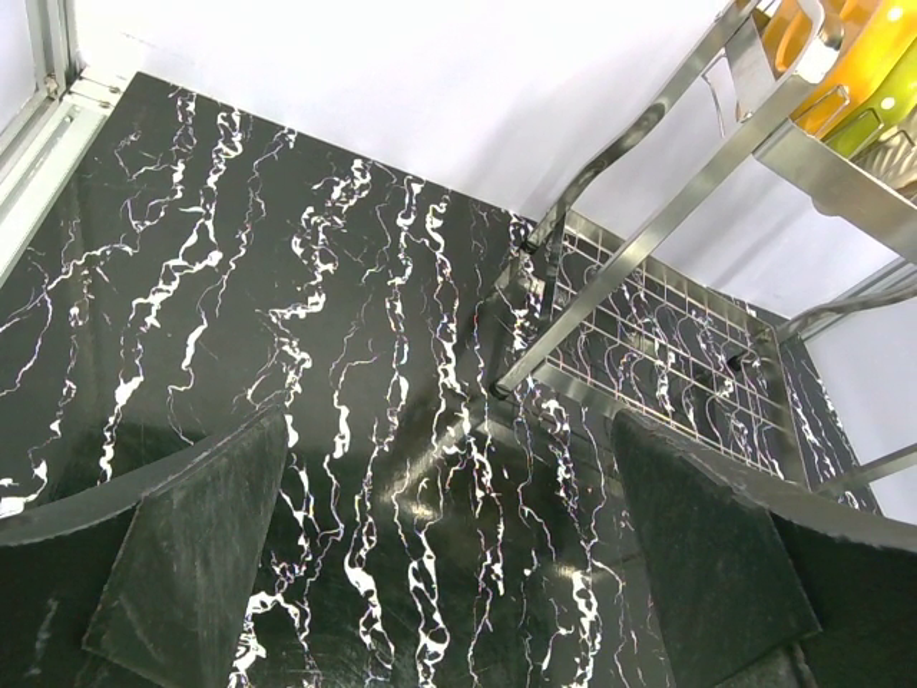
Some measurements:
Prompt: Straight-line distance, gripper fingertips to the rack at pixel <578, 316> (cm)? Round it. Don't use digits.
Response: thirty-nine centimetres

